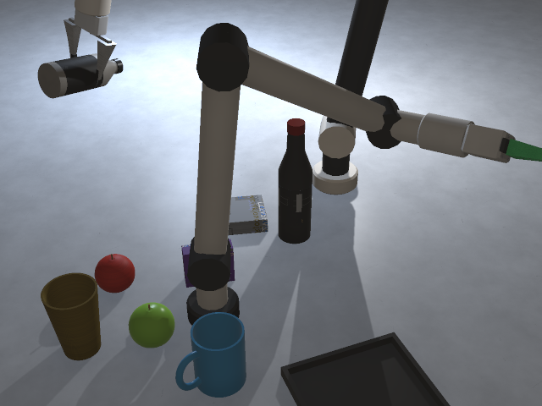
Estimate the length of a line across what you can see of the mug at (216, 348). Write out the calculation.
True size ≈ 11.4 cm
Edges: (206, 394), (225, 312)
Apparent size = √((225 − 206)² + (394 − 312)²) = 84 px
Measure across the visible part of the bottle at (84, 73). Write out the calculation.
True size ≈ 17.5 cm
Edges: (39, 82), (122, 66)
Apparent size = √((122 − 39)² + (82 − 66)²) = 85 px
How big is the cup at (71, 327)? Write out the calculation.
True size ≈ 12.8 cm
Edges: (68, 273), (73, 360)
Apparent size = √((73 − 68)² + (360 − 273)²) = 87 px
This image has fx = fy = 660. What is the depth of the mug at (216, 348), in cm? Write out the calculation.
Distance = focal length × true size / apparent size = 660 × 11.4 / 84 = 89.6 cm
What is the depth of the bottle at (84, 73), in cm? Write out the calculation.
Distance = focal length × true size / apparent size = 660 × 17.5 / 85 = 135.9 cm
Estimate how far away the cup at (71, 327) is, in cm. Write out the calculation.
Distance = focal length × true size / apparent size = 660 × 12.8 / 87 = 97.1 cm
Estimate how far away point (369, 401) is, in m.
0.899
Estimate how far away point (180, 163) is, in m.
1.431
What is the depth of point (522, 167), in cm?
141.1
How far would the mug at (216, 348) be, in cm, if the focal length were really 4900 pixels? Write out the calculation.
Distance = focal length × true size / apparent size = 4900 × 11.4 / 84 = 665.0 cm
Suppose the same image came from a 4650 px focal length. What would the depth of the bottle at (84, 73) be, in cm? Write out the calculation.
Distance = focal length × true size / apparent size = 4650 × 17.5 / 85 = 957.4 cm
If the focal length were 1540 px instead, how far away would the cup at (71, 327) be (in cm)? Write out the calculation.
Distance = focal length × true size / apparent size = 1540 × 12.8 / 87 = 226.6 cm
